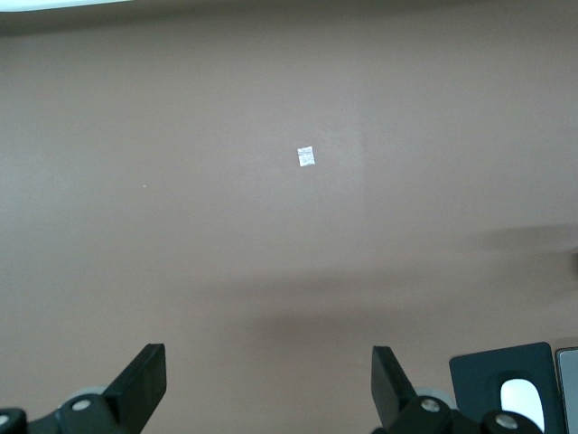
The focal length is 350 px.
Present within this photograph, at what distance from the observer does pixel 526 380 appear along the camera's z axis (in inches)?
22.05

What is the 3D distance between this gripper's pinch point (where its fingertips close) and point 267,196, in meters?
0.430

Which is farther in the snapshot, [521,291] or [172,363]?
[172,363]

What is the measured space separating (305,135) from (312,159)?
0.041 meters

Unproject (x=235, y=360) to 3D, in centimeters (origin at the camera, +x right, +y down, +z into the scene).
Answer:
(-9.7, 24.0, 60.1)

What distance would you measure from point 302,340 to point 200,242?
0.240m

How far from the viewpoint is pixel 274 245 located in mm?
585

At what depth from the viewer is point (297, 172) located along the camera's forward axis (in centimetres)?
57.5

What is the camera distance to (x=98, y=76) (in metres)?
0.591

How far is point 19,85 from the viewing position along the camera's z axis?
60.2 cm

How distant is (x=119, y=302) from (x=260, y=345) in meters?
0.259

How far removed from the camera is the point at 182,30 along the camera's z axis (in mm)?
575

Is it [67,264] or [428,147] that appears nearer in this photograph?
[428,147]

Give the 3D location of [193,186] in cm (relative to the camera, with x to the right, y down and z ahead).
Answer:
(-16.5, -5.8, 59.0)

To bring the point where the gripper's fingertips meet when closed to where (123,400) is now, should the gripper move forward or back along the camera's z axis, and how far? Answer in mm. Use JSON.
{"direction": "back", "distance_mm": 50}

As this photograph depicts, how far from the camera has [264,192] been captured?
58.1 centimetres

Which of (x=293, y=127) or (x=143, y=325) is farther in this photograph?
(x=143, y=325)

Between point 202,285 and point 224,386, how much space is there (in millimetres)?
181

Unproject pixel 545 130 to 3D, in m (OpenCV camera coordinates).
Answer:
(0.396, -0.141, 0.543)

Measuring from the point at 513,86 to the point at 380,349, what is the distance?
0.571m

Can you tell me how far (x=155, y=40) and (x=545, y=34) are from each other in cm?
62.0

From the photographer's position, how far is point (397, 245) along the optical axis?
1.869 feet

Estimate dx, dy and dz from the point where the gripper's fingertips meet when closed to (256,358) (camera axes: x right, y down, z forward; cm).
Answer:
(-5.1, 17.3, 43.3)

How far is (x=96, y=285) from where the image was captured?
24.09 inches

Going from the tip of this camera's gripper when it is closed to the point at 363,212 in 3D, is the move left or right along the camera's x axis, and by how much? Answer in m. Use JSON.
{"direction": "right", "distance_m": 0.127}
